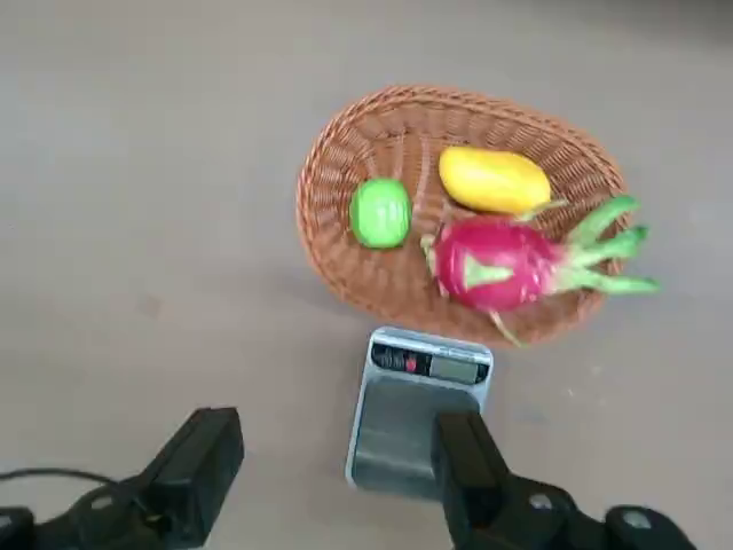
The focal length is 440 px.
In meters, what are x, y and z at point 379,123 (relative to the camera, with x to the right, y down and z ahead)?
(0.010, -0.167, 0.472)

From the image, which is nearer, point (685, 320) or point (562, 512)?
point (562, 512)

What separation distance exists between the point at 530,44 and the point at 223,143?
37.2cm

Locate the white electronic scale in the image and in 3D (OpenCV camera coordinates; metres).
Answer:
[418, 414], at (0.058, 0.160, 0.528)

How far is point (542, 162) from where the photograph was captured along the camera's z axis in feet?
1.58

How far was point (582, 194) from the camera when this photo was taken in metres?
0.48

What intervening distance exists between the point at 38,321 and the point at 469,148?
1.861 ft

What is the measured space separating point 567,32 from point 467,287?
32.2 centimetres

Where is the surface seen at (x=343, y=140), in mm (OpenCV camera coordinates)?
(-28, -147, 467)

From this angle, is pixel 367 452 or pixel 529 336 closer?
pixel 529 336

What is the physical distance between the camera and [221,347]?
0.55m

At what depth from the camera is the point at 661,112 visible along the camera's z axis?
501mm

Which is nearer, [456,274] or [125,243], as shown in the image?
[456,274]

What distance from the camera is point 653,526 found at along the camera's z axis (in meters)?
0.08

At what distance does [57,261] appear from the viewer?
549 mm

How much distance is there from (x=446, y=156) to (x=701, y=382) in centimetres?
41.8

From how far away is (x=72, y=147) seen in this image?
0.53m

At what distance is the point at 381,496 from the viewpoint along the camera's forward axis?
564 mm
